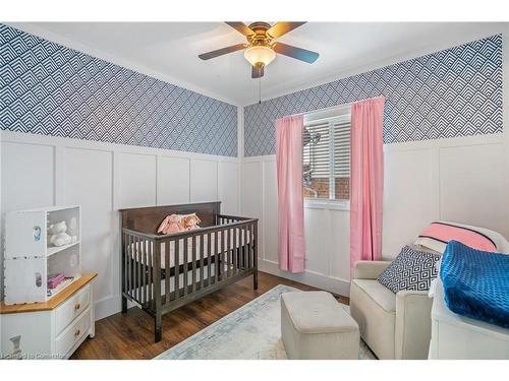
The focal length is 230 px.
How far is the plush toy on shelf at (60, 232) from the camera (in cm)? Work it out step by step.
Edge pixels: (60, 221), (60, 246)
Physical span ≈ 18.8 cm
Span in the image = 246 - 221 = 25 px
Depth = focal length * physical span / span in the image = 230 * 18.8 / 25 = 173.0 cm
